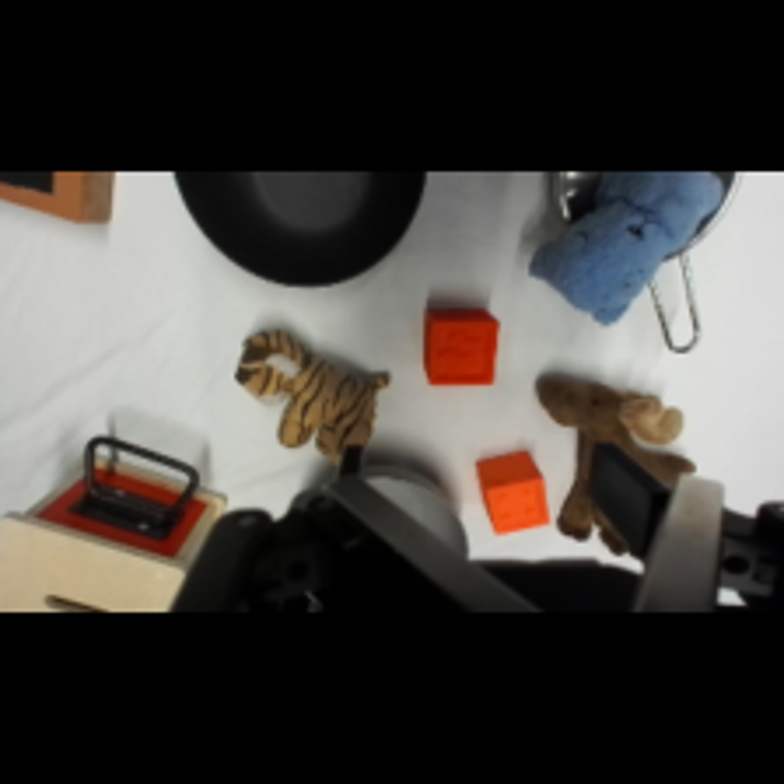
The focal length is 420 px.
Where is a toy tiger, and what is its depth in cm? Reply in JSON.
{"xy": [316, 390], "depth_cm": 36.6}
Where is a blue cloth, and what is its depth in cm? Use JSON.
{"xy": [624, 236], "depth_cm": 28.5}
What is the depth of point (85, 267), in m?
0.372
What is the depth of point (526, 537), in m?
0.495
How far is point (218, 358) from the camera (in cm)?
40.7
